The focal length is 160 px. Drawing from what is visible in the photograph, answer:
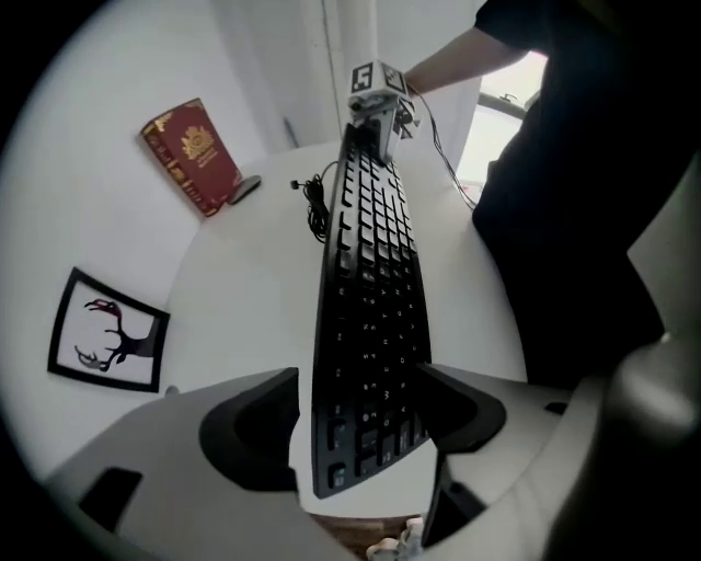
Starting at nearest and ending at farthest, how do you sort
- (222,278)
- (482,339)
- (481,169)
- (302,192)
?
(482,339) → (222,278) → (302,192) → (481,169)

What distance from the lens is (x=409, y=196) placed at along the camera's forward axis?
10.85 inches

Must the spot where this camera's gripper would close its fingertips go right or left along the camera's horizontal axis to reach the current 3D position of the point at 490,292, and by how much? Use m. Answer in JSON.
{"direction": "right", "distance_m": 0.178}

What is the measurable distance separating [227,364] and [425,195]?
423mm

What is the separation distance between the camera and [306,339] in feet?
0.613

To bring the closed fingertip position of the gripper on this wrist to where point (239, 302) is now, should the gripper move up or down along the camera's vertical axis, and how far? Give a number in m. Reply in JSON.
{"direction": "up", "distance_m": 0.025}

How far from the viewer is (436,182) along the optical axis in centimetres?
29.1

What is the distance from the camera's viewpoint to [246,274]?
237 millimetres

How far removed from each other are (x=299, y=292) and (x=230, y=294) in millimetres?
121

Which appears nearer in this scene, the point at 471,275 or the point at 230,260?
the point at 471,275

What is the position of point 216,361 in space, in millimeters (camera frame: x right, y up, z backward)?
(-192, -109, -182)

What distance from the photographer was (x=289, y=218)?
0.281 m

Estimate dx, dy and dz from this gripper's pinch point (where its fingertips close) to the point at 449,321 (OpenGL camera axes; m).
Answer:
(0.108, 0.008, -0.068)

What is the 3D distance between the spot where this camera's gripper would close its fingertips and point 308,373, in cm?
9.6

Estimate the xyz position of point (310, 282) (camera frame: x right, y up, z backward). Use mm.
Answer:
(-56, 2, -219)

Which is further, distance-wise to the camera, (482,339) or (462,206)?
(462,206)

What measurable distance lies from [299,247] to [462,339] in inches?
10.12

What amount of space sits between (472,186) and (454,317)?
72.65 inches

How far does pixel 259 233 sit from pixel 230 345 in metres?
0.196

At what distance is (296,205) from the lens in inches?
11.64

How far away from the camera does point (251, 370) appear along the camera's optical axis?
0.174 metres

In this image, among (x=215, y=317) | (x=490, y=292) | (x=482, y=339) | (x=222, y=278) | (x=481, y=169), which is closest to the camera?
(x=482, y=339)

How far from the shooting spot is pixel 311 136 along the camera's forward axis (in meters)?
0.786

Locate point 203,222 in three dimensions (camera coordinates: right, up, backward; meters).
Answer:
(-0.388, 0.159, -0.330)

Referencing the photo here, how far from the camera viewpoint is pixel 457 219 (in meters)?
0.243

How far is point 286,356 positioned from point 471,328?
22.4cm

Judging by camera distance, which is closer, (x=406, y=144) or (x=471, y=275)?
(x=471, y=275)
